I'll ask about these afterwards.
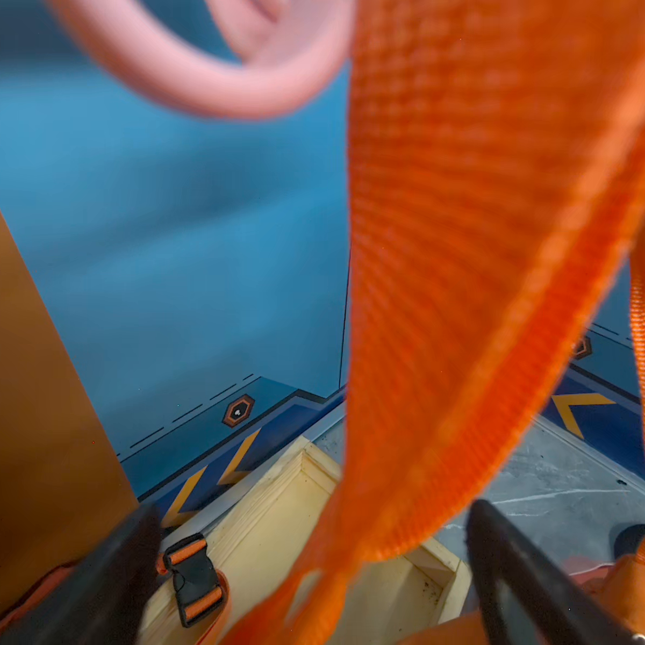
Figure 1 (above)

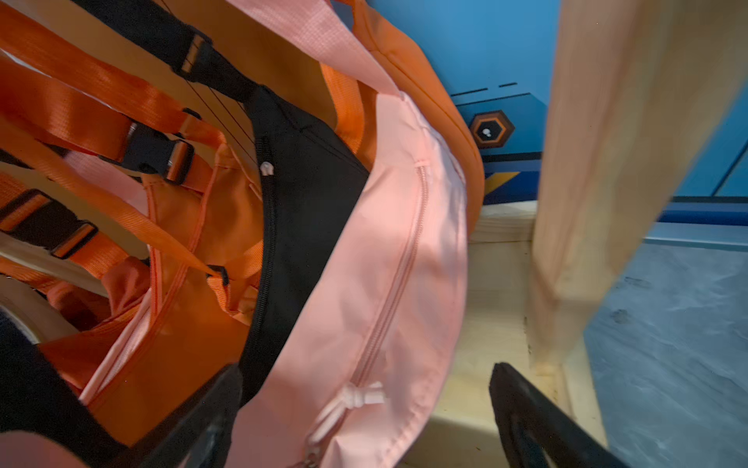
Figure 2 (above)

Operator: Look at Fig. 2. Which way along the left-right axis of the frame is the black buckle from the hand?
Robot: Left
